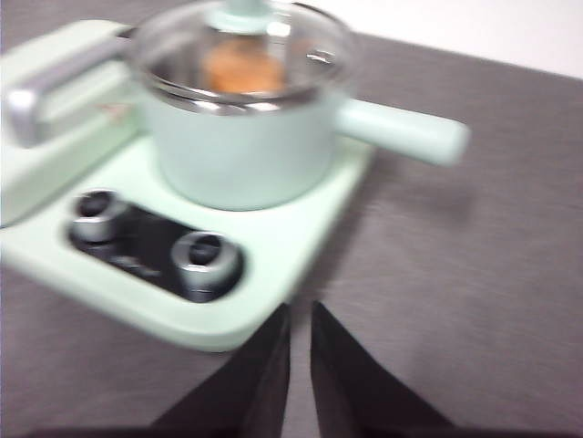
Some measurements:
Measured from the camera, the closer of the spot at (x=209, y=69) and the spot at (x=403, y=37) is the spot at (x=209, y=69).
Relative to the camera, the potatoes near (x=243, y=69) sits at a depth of 0.28 m.
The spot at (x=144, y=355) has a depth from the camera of 0.28 m.
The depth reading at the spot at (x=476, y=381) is 0.27 m.
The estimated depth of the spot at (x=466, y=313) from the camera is 0.31 m.
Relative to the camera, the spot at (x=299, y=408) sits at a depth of 0.26 m.
